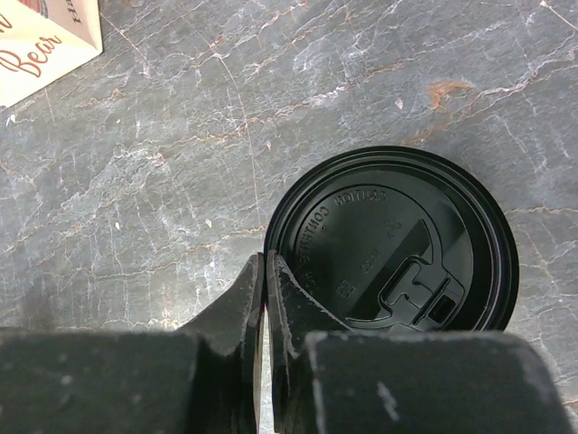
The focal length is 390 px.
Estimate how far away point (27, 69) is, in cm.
29.3
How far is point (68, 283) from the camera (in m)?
0.28
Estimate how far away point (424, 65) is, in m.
0.19
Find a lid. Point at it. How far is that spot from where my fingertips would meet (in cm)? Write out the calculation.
Where the fingertips would meet: at (265, 262), depth ≈ 15.0 cm
Lid: at (390, 235), depth ≈ 14.6 cm
Ahead = object depth − fingertip depth = 14.6 − 15.0 = -0.4 cm
Right of the fingertips ≈ 4.7 cm
Down from the fingertips ≈ -1.0 cm
Distance = √(ahead² + right² + down²) = √((-0.4)² + 4.7² + (-1.0)²) = 4.8 cm
